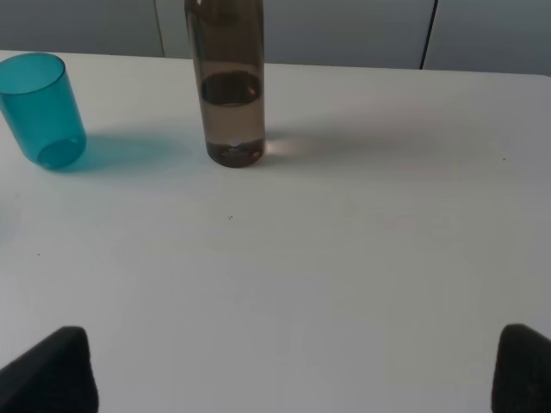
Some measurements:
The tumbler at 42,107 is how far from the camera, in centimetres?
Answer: I'd estimate 47.6 cm.
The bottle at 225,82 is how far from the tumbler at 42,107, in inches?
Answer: Around 6.7 in, point to point.
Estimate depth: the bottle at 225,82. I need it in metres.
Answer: Depth: 0.458 m.
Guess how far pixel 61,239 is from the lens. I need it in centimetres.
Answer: 46.9 cm or so.
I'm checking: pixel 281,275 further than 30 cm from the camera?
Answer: Yes
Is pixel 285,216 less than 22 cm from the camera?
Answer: No
